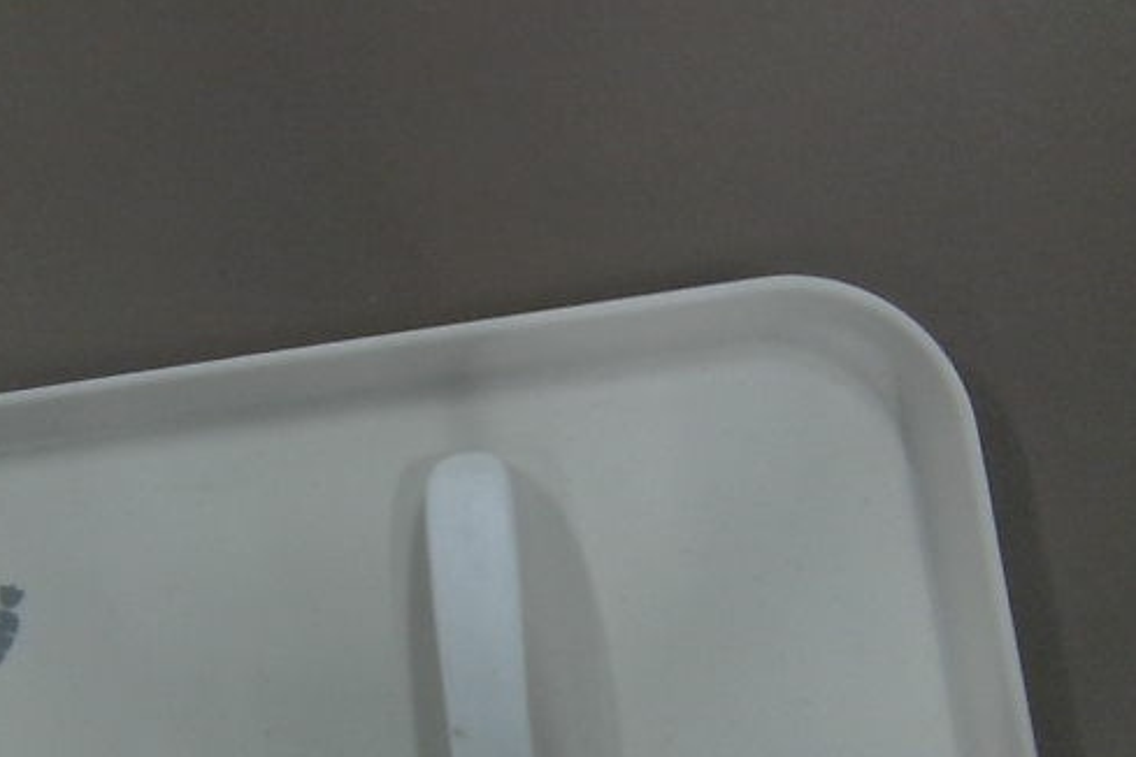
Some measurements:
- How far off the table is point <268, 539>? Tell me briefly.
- Point <268, 539> is 0 mm above the table.
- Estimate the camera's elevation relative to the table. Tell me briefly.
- The camera is 215 mm above the table.
